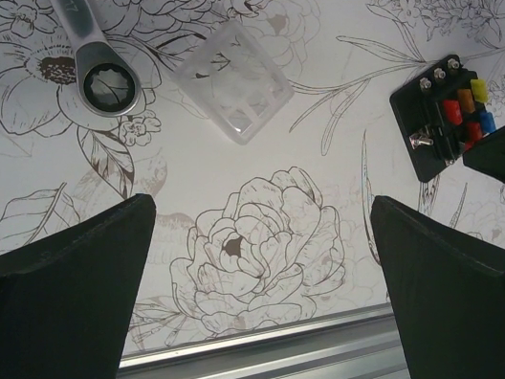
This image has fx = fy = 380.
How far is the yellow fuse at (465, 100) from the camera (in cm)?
28.5
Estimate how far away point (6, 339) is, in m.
0.066
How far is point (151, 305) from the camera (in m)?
0.252
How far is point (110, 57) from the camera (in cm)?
19.9
